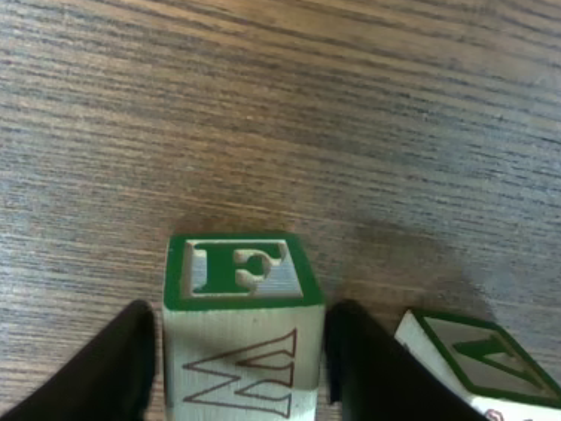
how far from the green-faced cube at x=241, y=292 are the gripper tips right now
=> ~1 centimeter
